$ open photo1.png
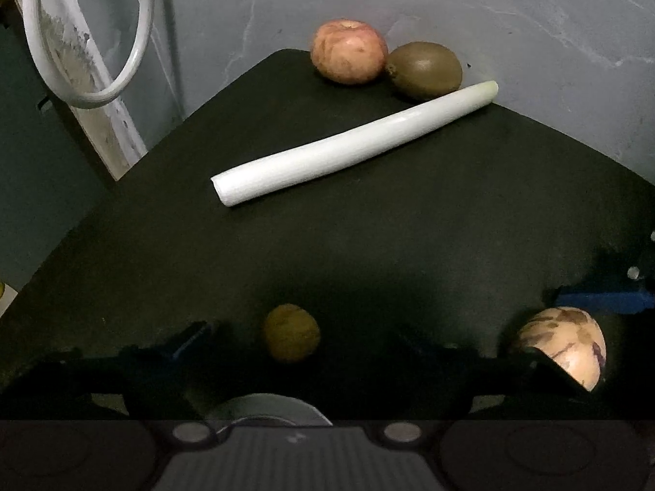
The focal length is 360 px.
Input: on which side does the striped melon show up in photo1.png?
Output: Right.
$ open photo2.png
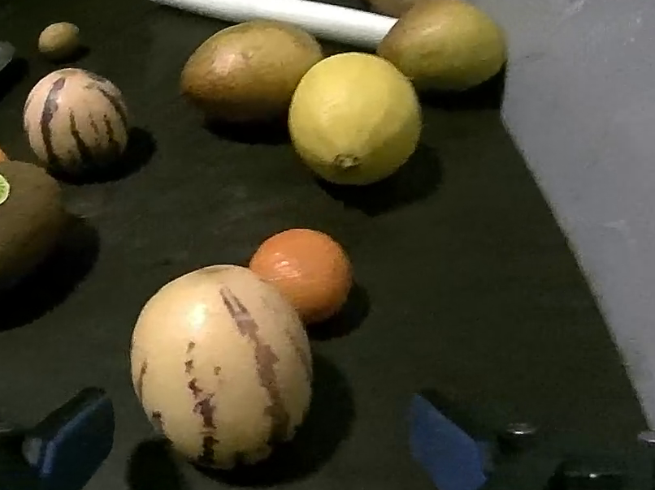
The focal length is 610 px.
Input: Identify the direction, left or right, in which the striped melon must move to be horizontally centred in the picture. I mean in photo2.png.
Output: Right.
